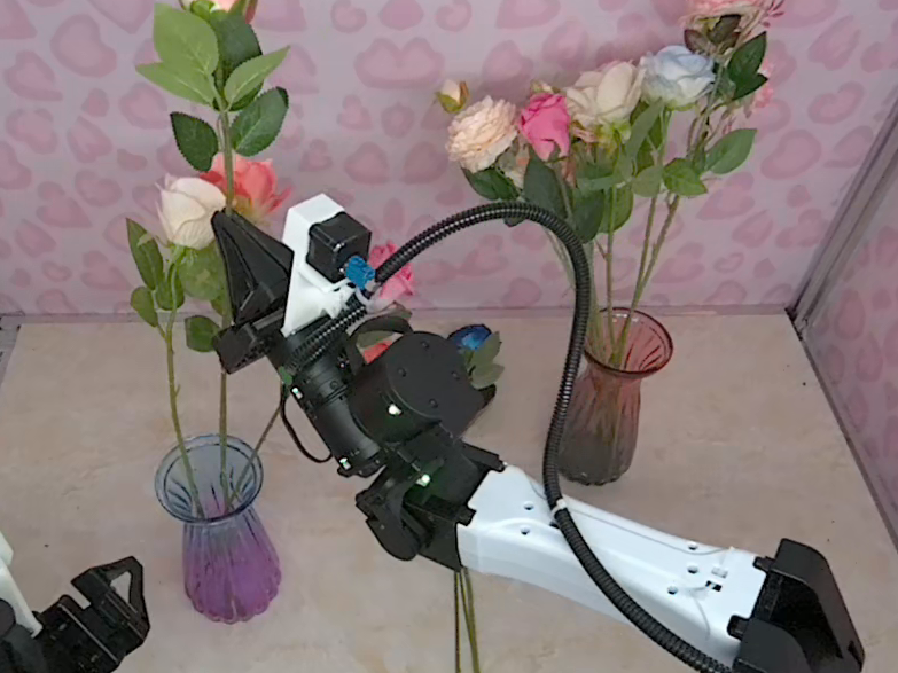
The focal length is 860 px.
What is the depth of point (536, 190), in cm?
83.6
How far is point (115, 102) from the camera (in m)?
1.015
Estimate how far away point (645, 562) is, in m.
0.508
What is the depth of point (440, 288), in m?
1.242
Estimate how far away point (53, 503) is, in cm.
103.3
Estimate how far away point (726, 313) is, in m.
1.253
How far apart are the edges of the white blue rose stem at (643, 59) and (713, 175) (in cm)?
13.4
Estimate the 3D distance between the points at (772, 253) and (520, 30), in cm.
51.0
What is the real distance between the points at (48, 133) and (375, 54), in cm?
40.8
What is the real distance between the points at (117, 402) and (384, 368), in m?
0.720
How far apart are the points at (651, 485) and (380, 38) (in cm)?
62.1
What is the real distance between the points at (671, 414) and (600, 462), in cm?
16.6
